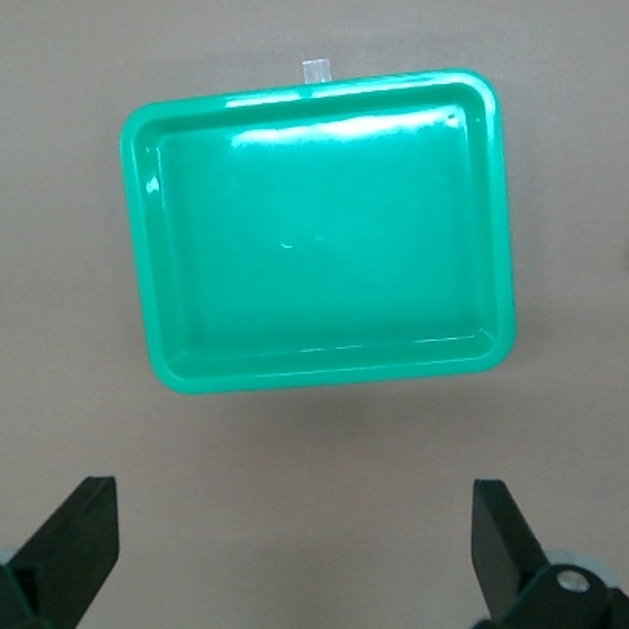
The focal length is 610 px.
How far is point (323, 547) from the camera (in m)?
0.605
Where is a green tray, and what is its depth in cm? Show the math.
Position in the image: (323, 237)
Edges: (134, 246), (509, 216)
Apparent size = √((509 - 134)² + (246 - 216)²) = 376 px
Real size ≈ 33.2 cm
Depth = focal length × real size / apparent size = 610 × 33.2 / 376 = 53.9 cm
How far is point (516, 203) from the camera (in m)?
0.545
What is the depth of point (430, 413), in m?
0.578
